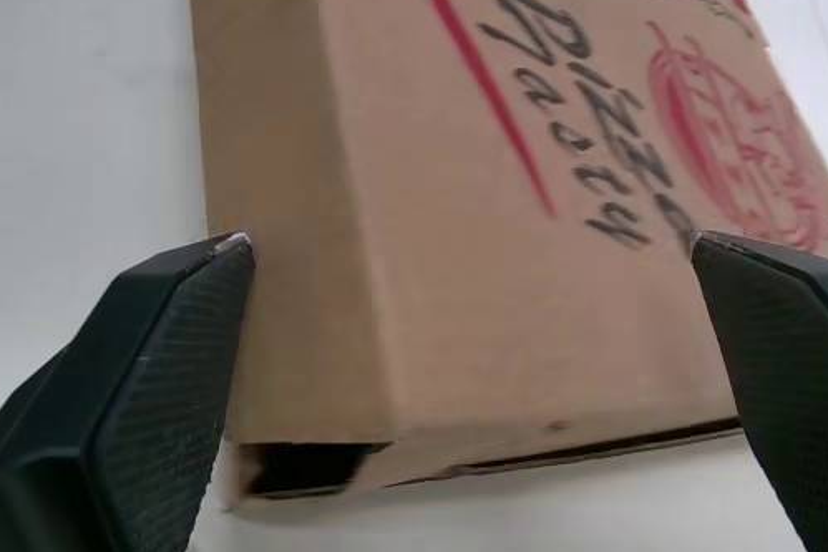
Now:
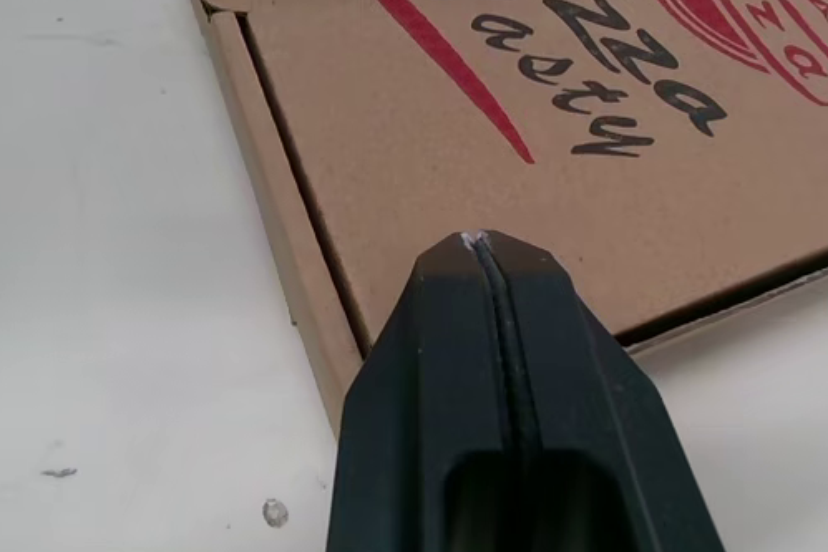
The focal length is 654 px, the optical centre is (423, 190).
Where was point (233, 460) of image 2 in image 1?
hidden
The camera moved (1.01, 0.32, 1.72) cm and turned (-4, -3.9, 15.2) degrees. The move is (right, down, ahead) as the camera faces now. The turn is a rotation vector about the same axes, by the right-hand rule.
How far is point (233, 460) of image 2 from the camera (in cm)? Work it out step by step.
In image 1: hidden, so can't triangulate
Depth by eye ~ 12.5 cm
